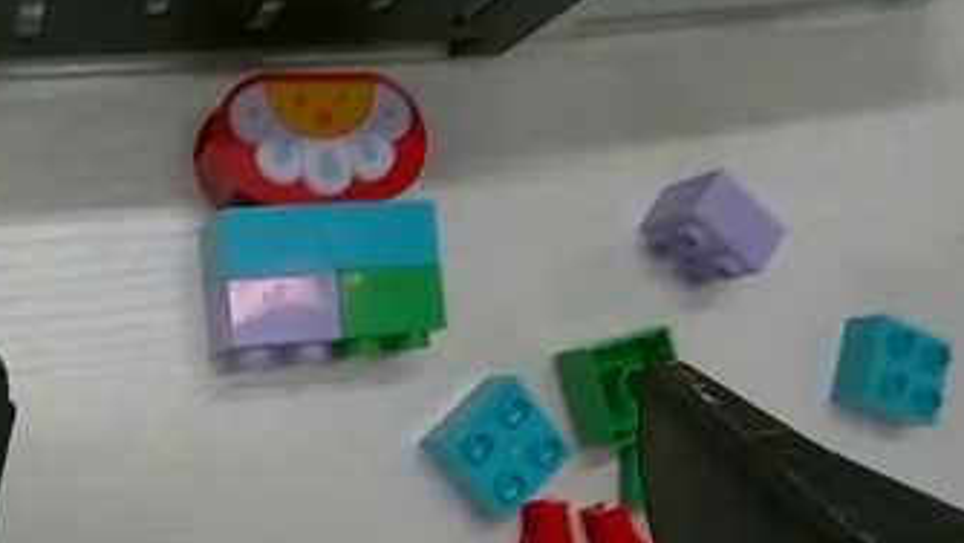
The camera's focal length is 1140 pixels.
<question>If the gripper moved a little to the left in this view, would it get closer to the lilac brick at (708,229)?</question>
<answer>No</answer>
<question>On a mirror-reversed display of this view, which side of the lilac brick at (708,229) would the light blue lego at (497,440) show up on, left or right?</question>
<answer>Right</answer>
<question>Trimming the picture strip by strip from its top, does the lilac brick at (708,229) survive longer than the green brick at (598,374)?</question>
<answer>No</answer>
